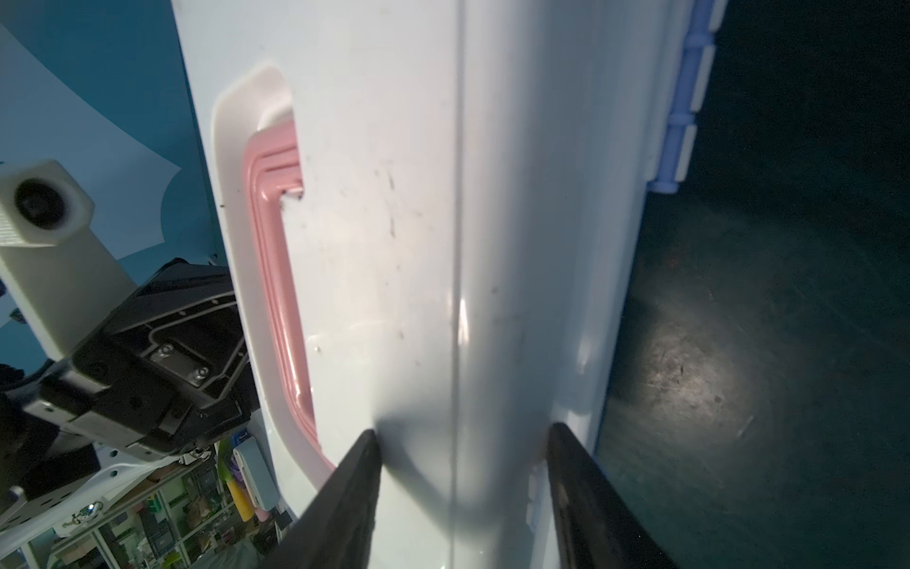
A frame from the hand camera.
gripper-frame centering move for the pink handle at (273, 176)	5.1cm left, 6.9cm up
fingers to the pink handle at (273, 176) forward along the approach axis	3.0cm
